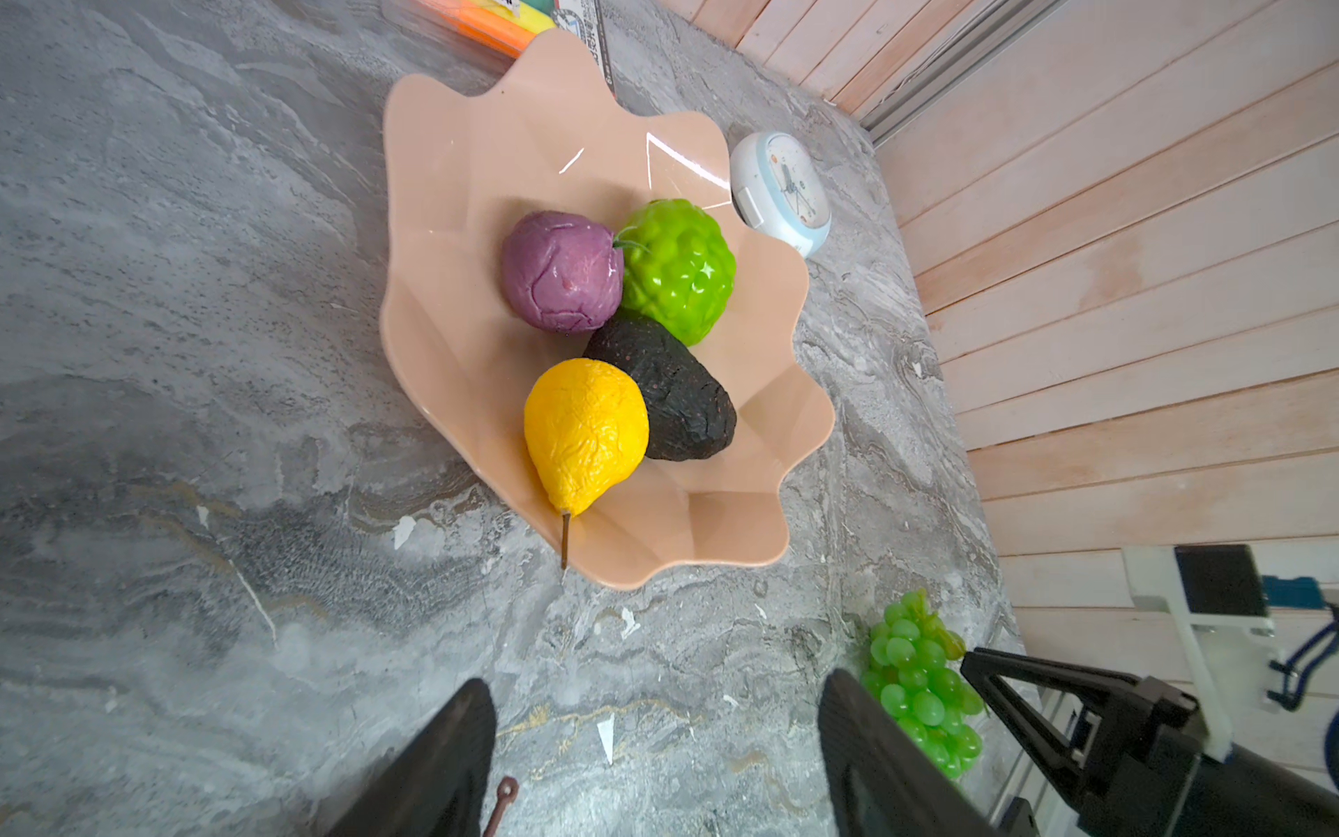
distance from camera to the fruit bowl - 0.224 m
the small yellow fruit seen at 588,431 width (real) - 0.049 m
the dark bumpy avocado range from camera - 0.232 m
camera range to the purple round fruit seen at 560,257 - 0.203 m
the purple round fruit seen at 560,257 grasp width - 0.054 m
the small yellow fruit seen at 588,431 camera depth - 0.177 m
